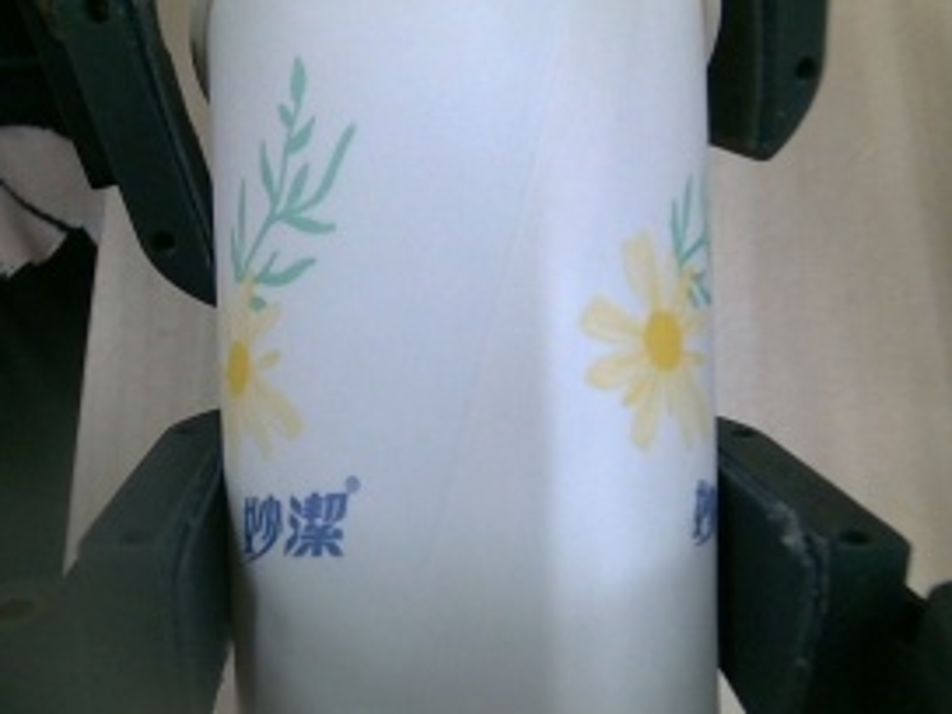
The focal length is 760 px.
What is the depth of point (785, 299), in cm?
16.5
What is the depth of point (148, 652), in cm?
6.1
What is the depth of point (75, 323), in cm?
27.3
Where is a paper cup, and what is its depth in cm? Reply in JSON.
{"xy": [470, 260], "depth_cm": 6.0}
